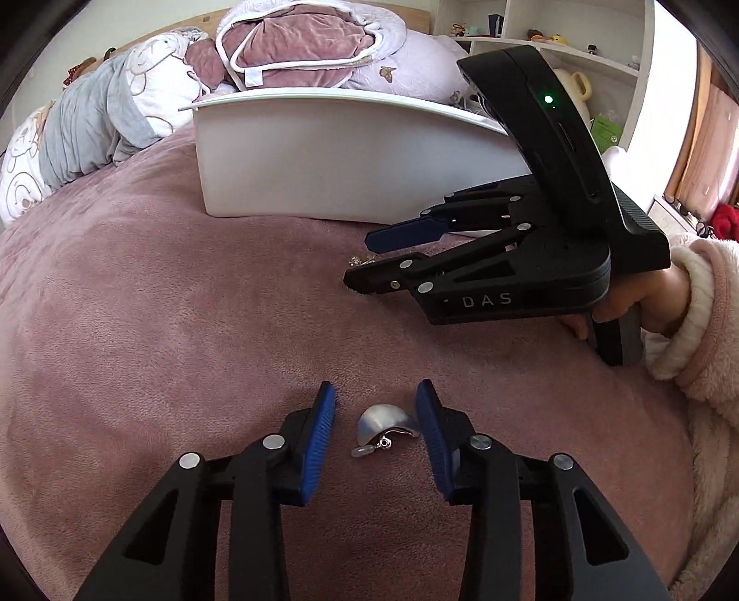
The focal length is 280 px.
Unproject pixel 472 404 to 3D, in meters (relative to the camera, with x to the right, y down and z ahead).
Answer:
(0.046, 0.040, 0.122)

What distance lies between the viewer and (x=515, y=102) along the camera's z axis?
0.064 meters

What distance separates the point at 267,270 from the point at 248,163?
8.6cm

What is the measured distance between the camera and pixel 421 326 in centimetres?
15.2

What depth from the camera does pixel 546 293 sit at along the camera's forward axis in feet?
0.298

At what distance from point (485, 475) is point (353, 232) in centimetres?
18.3

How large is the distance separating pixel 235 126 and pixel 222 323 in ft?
0.439

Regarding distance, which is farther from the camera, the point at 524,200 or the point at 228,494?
the point at 524,200

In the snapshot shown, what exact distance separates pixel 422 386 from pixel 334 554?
0.246 feet

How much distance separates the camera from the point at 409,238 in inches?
7.21

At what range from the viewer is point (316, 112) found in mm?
142

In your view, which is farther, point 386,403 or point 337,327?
point 337,327

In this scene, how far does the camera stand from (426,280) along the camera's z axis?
0.404 ft

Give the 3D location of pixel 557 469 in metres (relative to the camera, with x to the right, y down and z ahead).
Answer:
(0.053, 0.044, 0.060)

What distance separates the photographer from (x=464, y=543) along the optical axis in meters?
0.077

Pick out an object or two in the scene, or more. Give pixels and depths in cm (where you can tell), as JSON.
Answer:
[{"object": "tall white box", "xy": [323, 162], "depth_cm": 17.3}, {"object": "silver dome-shaped earring", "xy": [385, 425], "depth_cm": 10.4}, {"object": "fluffy sleeve", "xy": [693, 296]}, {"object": "pink blanket", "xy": [161, 301], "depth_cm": 11.7}]

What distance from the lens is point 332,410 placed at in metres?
0.107

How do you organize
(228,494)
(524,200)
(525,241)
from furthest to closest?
(524,200)
(525,241)
(228,494)
